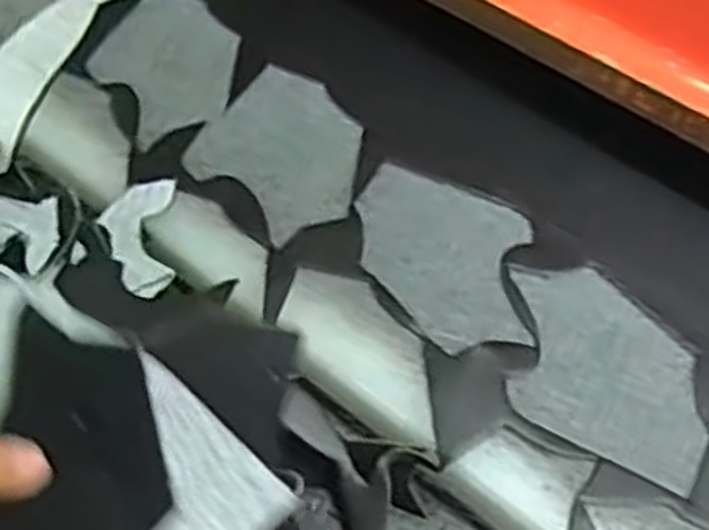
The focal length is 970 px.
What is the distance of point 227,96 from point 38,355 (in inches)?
11.65

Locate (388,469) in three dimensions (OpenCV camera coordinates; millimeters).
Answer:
(17, 104, 498)

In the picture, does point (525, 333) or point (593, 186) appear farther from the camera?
point (593, 186)

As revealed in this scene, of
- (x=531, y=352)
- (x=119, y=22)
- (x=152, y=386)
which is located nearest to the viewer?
(x=152, y=386)

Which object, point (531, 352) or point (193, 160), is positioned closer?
point (531, 352)

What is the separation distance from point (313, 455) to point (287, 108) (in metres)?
0.241

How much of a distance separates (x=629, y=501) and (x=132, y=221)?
1.026ft

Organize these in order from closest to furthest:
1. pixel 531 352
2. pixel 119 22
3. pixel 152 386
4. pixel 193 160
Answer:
pixel 152 386
pixel 531 352
pixel 193 160
pixel 119 22

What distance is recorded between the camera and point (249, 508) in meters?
0.425

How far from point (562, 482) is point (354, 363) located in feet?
0.398

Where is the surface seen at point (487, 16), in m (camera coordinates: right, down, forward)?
(0.084, -0.157, 0.608)

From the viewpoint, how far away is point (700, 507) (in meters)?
0.482

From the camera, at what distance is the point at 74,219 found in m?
0.573

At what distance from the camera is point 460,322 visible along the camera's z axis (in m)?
0.537

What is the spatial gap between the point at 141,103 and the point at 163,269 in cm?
12.2

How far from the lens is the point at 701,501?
1.585 feet

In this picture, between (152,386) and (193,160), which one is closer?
(152,386)

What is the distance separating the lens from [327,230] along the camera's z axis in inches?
22.50

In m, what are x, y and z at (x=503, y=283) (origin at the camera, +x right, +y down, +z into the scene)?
(0.084, 0.010, 0.554)

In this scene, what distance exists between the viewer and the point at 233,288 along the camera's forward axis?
544mm

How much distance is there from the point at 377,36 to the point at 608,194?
19.5cm

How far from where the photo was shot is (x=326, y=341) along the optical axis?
0.528 m

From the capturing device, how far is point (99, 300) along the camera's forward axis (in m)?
0.560
